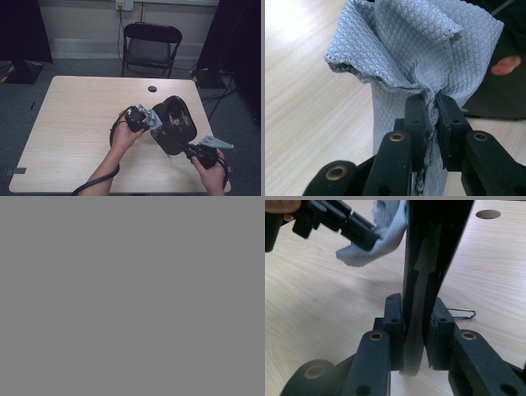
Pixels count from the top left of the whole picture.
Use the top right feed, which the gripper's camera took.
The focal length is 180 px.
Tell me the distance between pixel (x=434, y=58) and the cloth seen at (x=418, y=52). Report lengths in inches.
0.4 in

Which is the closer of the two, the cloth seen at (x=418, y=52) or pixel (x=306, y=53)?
the cloth seen at (x=418, y=52)

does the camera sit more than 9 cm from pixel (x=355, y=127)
yes

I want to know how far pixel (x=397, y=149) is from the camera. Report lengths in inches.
2.5 in

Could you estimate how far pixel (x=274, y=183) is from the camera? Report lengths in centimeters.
16.0 cm

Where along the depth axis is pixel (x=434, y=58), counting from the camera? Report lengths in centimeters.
9.7 cm

